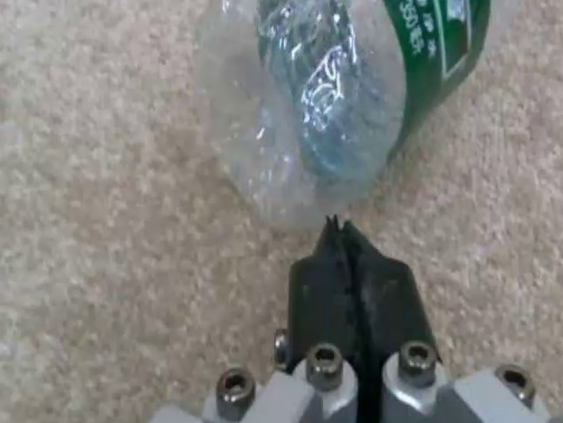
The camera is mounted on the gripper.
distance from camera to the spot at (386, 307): 103 mm
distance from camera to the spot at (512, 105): 189 mm
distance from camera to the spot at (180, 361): 133 mm
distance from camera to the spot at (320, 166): 119 mm
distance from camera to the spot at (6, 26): 198 mm
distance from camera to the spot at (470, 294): 146 mm
